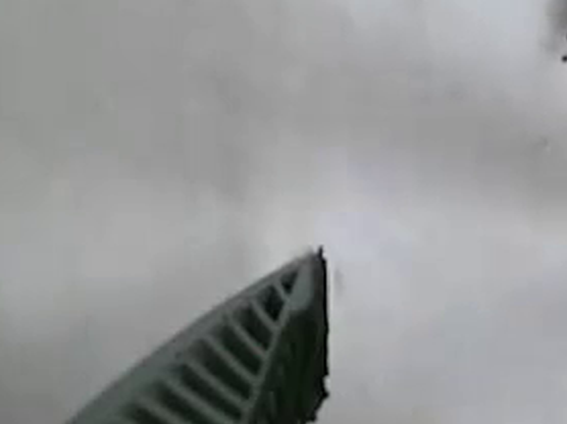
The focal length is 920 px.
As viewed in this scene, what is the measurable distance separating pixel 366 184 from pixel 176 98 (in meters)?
0.031

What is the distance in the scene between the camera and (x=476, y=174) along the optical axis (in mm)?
135

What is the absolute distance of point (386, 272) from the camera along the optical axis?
14.4 cm

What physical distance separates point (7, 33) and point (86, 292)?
42 millimetres

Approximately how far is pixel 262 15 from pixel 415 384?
65 millimetres

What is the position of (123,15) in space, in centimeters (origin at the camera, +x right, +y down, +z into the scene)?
(-2.3, -2.8, 13.2)

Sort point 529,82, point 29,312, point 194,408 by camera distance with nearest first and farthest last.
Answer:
point 194,408, point 529,82, point 29,312

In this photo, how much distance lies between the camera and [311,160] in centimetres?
13.8

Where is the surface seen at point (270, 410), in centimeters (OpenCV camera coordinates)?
(-0.1, 2.1, 10.1)

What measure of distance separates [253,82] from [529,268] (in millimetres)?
51

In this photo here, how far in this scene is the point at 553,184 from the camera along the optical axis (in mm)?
134

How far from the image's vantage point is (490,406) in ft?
0.496

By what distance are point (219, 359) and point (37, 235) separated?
0.181ft

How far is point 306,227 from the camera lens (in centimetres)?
14.2

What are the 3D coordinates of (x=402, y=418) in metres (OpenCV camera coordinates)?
(0.020, 0.034, 0.154)

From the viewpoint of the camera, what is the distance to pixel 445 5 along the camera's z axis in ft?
0.411

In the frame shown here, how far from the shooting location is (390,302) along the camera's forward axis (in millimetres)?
146

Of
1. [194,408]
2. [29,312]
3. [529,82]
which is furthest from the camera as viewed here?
[29,312]

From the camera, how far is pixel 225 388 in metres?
0.101

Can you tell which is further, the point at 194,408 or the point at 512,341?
the point at 512,341

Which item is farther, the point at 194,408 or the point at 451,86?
the point at 451,86

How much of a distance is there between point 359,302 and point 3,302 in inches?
2.24
